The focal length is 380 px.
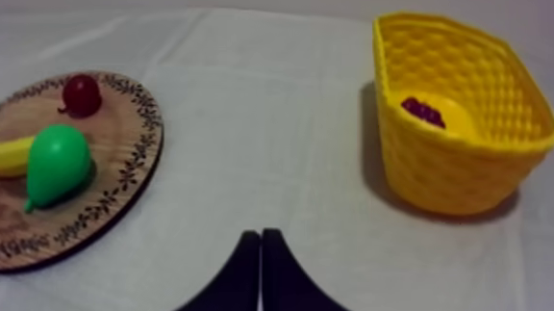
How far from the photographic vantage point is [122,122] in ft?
1.279

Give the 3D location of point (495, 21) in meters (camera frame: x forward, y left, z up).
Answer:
(0.545, -0.384, 0.235)

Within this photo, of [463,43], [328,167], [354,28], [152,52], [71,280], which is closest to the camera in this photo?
[71,280]

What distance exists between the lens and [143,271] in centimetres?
27.3

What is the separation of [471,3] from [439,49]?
223 mm

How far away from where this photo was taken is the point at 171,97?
43.2 cm

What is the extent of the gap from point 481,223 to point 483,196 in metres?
0.043

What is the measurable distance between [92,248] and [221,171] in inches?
5.52

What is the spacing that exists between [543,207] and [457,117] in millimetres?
155

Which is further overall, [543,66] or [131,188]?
[543,66]

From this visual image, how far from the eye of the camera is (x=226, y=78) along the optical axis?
461 mm

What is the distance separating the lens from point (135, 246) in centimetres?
28.8

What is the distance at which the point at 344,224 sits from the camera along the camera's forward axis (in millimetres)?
316

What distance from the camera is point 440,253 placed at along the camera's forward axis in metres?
0.296

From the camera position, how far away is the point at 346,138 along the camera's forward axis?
39.3cm

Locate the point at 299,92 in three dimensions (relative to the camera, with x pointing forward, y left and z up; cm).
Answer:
(44.7, -2.7, 7.5)

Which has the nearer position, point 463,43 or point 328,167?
point 328,167

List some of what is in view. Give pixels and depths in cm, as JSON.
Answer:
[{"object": "wooden board", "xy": [120, 136], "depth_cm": 37.5}, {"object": "yellow basket", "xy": [441, 174], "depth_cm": 27.9}]
